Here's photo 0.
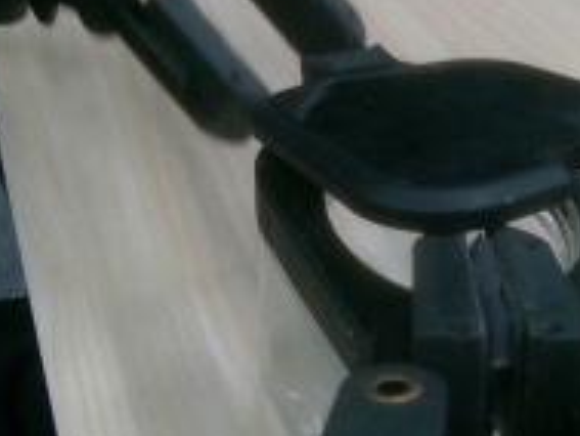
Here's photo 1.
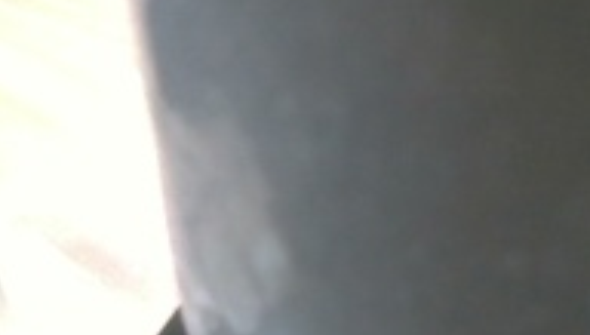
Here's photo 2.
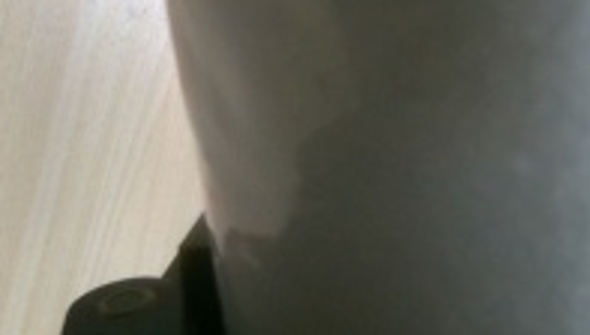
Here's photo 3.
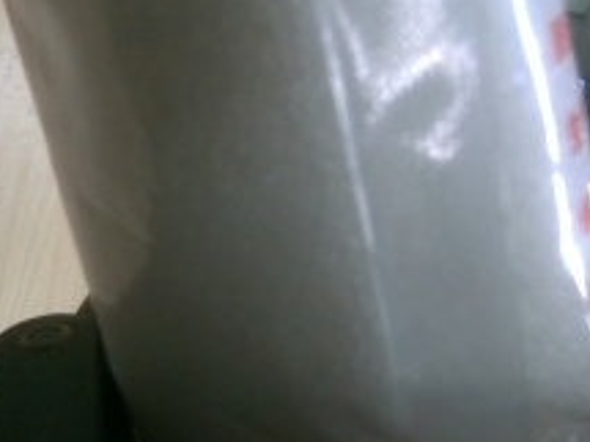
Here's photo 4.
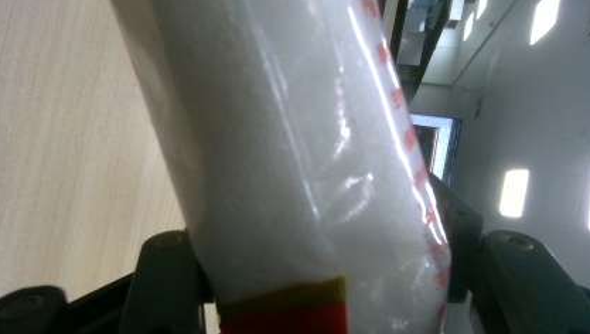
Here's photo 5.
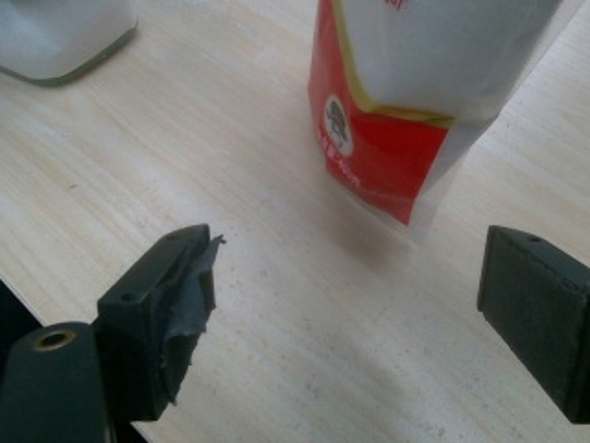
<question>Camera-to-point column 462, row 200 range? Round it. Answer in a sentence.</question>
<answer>From the lens, point column 462, row 200 is about 7 inches away.</answer>
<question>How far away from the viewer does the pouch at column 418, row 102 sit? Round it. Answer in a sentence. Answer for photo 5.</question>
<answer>The camera is separated from the pouch at column 418, row 102 by 4 inches.</answer>
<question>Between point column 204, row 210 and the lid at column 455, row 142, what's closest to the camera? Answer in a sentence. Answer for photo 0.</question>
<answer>Point column 204, row 210 and the lid at column 455, row 142 differ in depth, and the closer of them is the lid at column 455, row 142.</answer>
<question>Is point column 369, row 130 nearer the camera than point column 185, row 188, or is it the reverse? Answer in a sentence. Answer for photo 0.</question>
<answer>Measured from the camera, the closer of point column 369, row 130 and point column 185, row 188 is point column 369, row 130.</answer>
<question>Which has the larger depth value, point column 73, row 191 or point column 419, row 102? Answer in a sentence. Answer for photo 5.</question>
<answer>When point column 73, row 191 and point column 419, row 102 are compared by camera distance, the farther is point column 73, row 191.</answer>
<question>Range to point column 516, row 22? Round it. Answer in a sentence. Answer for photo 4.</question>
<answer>The range from the camera to point column 516, row 22 is 111 inches.</answer>
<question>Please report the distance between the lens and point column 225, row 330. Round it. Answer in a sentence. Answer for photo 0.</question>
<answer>The distance from the camera to point column 225, row 330 is 9 inches.</answer>
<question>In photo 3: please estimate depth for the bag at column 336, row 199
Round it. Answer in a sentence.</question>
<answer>Looking through the camera, the bag at column 336, row 199 is about 2 inches away.</answer>
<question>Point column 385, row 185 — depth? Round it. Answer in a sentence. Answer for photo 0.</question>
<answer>From where the picture was taken, point column 385, row 185 is about 4 inches away.</answer>
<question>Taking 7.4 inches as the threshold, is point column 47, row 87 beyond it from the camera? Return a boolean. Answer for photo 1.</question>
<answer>true</answer>
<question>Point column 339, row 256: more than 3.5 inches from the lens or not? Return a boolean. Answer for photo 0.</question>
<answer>true</answer>
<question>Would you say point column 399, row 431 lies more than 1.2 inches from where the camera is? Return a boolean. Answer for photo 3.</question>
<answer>true</answer>
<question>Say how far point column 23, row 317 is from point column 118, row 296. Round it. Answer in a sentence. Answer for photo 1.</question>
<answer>The vector from point column 23, row 317 to point column 118, row 296 has a length of 1 inch.</answer>
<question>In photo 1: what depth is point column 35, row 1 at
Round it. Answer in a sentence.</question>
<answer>Measured from the camera, point column 35, row 1 is 17 inches away.</answer>
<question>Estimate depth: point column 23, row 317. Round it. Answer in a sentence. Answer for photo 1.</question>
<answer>From where the picture was taken, point column 23, row 317 is about 8 inches away.</answer>
